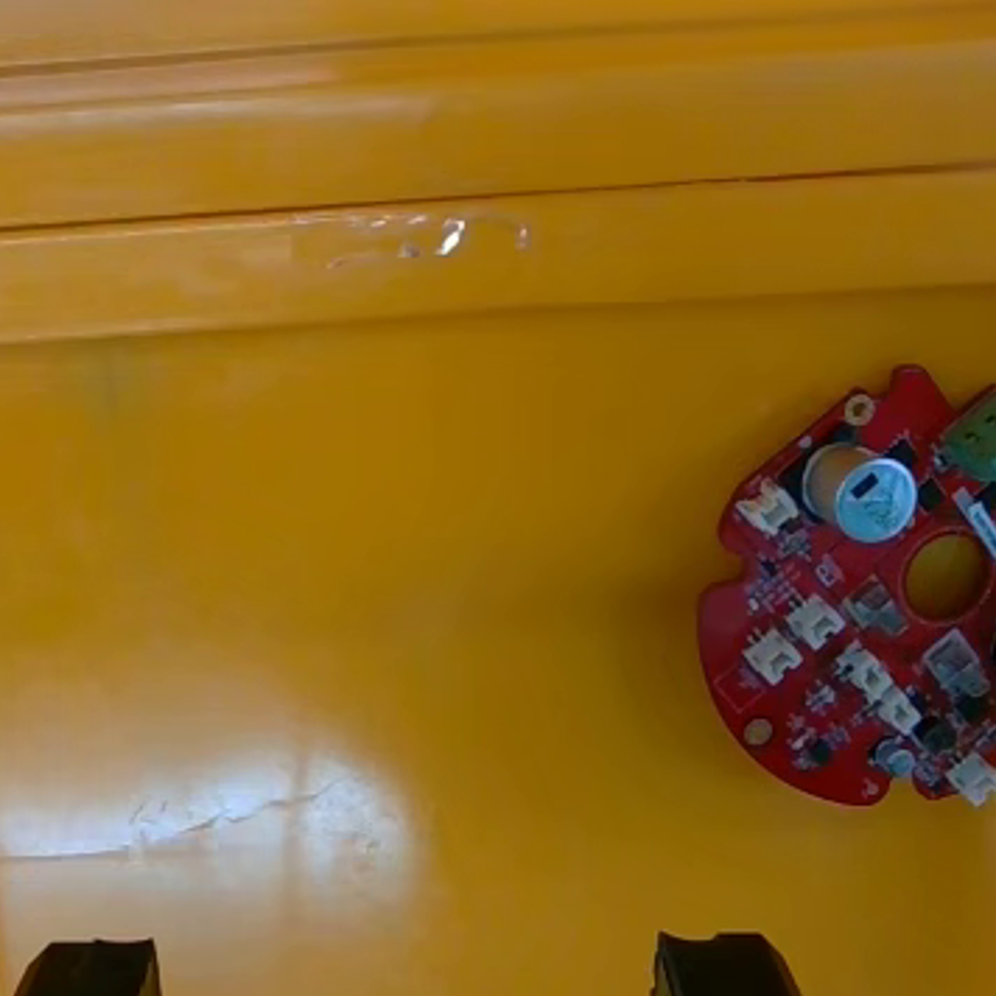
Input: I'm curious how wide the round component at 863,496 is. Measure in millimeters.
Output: It's about 20mm across.
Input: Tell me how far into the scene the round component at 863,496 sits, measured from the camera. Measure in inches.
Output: Its depth is about 7.8in.
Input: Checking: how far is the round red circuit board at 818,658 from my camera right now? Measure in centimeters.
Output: It's roughly 22.3cm from the lens.
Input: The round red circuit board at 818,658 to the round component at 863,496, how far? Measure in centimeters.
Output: About 4.2cm.
